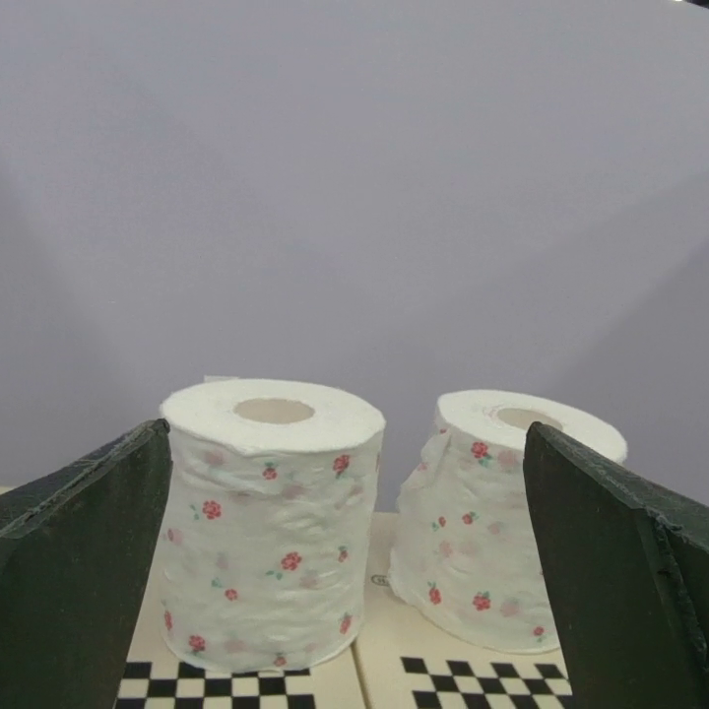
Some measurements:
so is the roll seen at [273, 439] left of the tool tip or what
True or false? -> true
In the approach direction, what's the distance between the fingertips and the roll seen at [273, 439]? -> 3 in
